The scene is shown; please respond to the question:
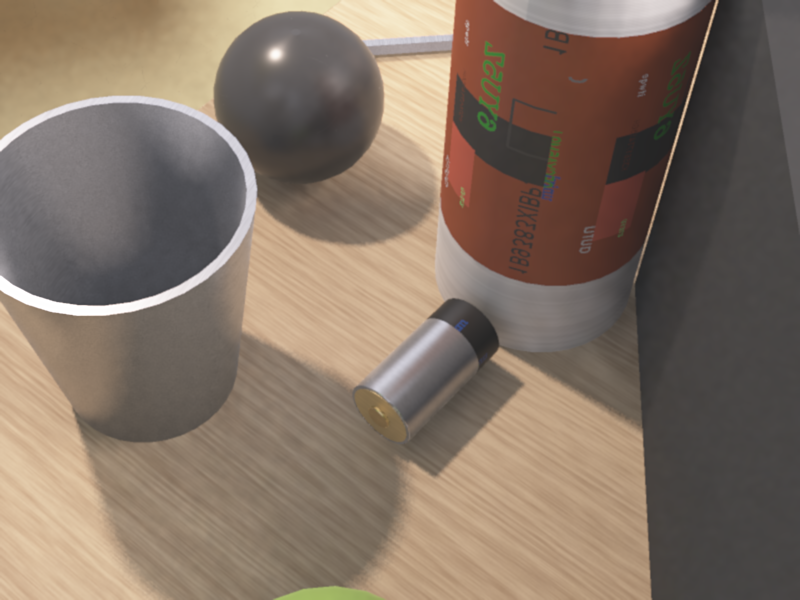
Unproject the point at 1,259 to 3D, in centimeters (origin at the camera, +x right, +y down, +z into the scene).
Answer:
(-12.4, -1.3, 38.1)

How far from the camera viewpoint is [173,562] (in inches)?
15.60

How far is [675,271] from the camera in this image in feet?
1.291

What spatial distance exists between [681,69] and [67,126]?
0.630 ft

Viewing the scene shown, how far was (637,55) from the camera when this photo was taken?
0.337m

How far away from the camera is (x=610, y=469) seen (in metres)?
0.421

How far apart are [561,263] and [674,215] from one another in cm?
4.0

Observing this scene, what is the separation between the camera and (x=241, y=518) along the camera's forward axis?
406 mm

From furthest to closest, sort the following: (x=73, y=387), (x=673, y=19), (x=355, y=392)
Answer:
(x=355, y=392) > (x=73, y=387) > (x=673, y=19)

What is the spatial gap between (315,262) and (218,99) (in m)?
0.072

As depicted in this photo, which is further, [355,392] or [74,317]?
[355,392]

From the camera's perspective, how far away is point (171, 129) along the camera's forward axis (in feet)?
1.299

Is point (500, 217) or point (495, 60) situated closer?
point (495, 60)

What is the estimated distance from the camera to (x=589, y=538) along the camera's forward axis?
1.330 feet

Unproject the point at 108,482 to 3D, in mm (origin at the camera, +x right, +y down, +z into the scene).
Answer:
(-98, 62, 413)

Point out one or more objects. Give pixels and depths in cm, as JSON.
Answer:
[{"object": "battery", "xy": [426, 370], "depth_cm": 41.3}]

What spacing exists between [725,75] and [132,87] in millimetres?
1507

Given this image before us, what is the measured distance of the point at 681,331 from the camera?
37.7 centimetres
